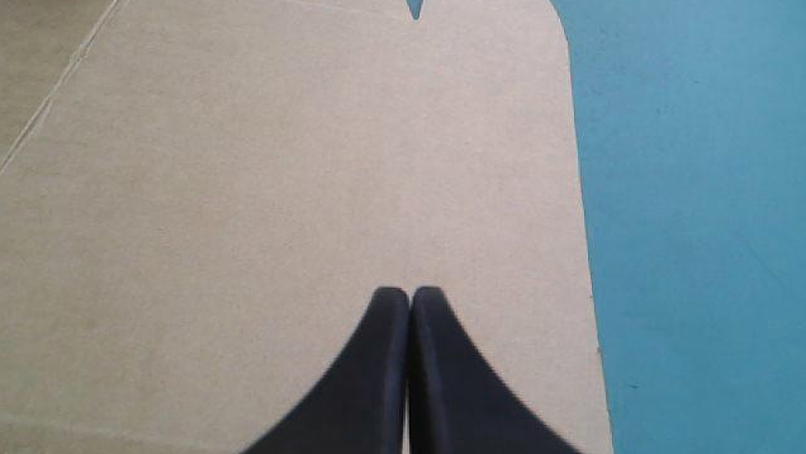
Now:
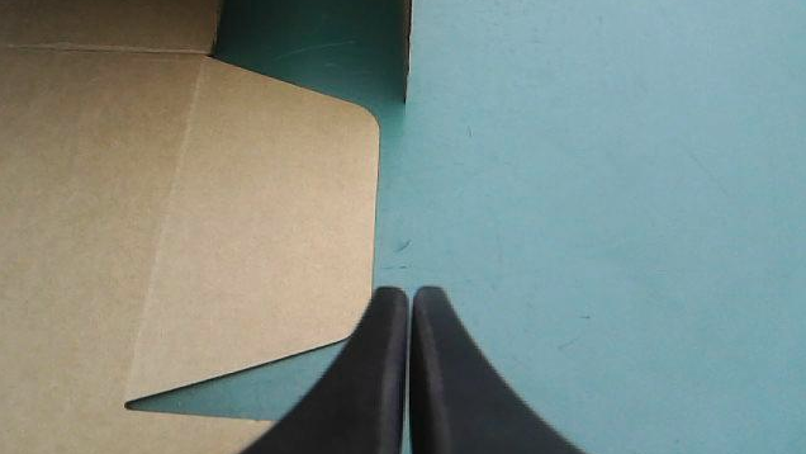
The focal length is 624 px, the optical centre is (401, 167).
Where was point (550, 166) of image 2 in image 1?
[603, 233]
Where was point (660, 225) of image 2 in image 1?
[715, 307]
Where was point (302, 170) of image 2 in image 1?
[355, 198]
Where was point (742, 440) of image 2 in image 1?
out of view
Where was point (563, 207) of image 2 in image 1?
[614, 273]
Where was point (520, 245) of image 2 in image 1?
[568, 303]
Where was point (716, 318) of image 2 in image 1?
[773, 410]
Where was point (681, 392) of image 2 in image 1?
out of view
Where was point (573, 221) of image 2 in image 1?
[624, 288]
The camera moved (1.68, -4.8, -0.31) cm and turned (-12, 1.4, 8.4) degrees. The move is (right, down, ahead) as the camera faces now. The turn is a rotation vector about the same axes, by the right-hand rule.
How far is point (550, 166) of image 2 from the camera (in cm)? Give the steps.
Match in image 1: (603, 233)
Lens distortion: small
With the camera's turn undone = (603, 233) rotated by (12, -1.4, -8.4) degrees = (585, 73)
Disparity in y = 73 - 166 = -93 px
Pixels from centre = 73 - 167 = -94 px
Depth = (focal length * move down - pixels from centre * move ahead) / disparity = (624 * (-4.8) - (-94) * (-0.31)) / (-93) = (-2995.2 - 29.14) / (-93) = -3024.34 / (-93) = 32.5 cm
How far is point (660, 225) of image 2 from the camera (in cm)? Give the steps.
Match in image 1: (715, 307)
Lens distortion: small
With the camera's turn undone = (715, 307) rotated by (12, -1.4, -8.4) degrees = (698, 129)
Disparity in y = 129 - 225 = -96 px
Pixels from centre = 129 - 167 = -38 px
Depth = (focal length * move down - pixels from centre * move ahead) / disparity = (624 * (-4.8) - (-38) * (-0.31)) / (-96) = (-2995.2 - 11.78) / (-96) = -3006.98 / (-96) = 31.3 cm
